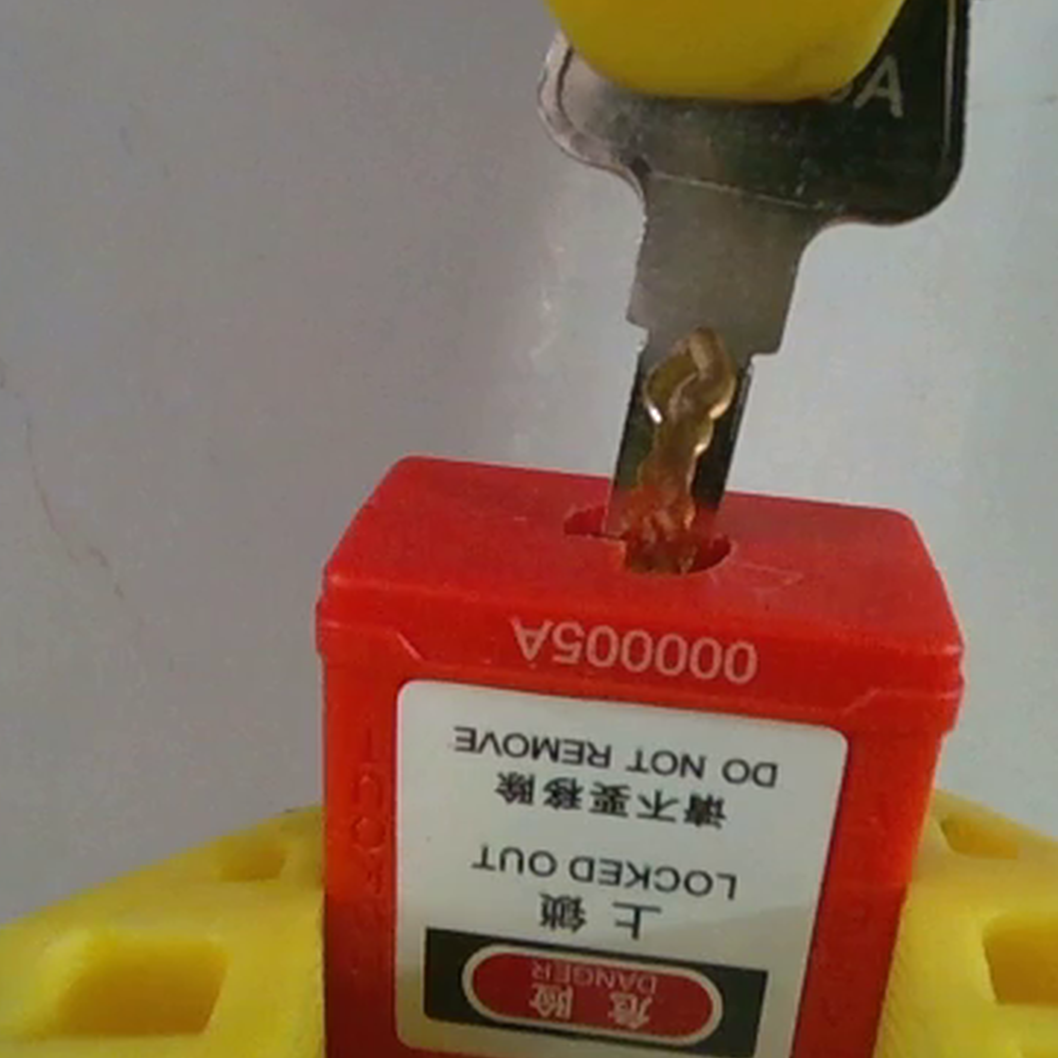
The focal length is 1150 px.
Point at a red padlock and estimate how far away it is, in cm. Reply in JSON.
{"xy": [626, 802], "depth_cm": 7.0}
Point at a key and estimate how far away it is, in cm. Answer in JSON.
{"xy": [743, 182], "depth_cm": 6.8}
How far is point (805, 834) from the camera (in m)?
0.069
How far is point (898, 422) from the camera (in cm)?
18.6
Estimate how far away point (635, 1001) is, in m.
0.074
